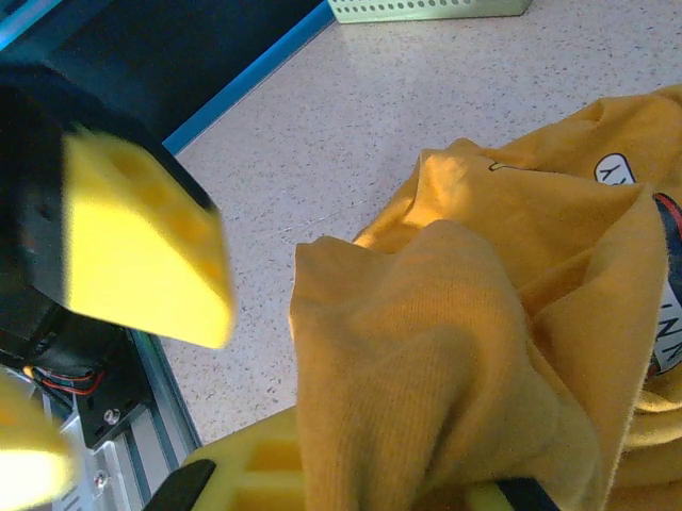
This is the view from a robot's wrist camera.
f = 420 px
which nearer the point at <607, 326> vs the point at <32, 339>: the point at <607, 326>
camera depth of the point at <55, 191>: 11.2 centimeters
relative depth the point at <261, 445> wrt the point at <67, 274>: -5.3 centimeters
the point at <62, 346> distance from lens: 35.9 centimeters
